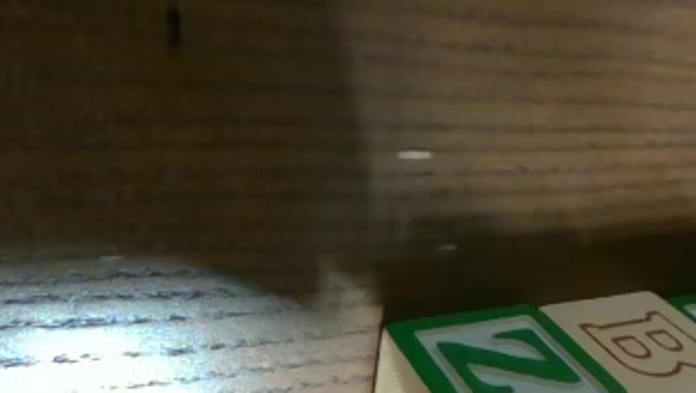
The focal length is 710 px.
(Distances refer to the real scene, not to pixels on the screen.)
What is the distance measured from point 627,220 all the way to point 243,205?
71 millimetres

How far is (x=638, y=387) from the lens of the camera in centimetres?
10.3

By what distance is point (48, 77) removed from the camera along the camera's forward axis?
84mm

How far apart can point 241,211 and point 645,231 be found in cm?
7.6

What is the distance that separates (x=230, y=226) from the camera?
0.099 m

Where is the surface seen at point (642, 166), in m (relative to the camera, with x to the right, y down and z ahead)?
(0.052, -0.005, 0.121)

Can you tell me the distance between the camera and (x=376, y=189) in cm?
10.5

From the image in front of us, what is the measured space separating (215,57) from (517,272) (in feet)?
0.207

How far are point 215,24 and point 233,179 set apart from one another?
20 mm

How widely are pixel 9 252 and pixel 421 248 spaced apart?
5.8 cm

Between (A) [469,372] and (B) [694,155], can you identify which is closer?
(A) [469,372]

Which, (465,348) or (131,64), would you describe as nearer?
(131,64)

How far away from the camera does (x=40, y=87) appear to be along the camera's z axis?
8.4cm

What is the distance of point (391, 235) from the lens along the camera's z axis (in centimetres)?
10.9

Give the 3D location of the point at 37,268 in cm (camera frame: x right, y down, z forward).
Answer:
(-3.9, 0.9, 9.2)

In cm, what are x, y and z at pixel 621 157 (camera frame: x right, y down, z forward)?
(4.7, -0.7, 11.9)

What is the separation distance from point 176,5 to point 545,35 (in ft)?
0.174

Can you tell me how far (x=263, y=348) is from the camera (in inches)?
4.27

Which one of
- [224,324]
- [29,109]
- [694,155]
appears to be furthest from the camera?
[694,155]

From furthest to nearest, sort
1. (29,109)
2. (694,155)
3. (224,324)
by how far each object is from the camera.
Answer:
(694,155)
(224,324)
(29,109)

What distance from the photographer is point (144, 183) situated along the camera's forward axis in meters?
0.092

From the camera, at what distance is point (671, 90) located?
0.383 ft
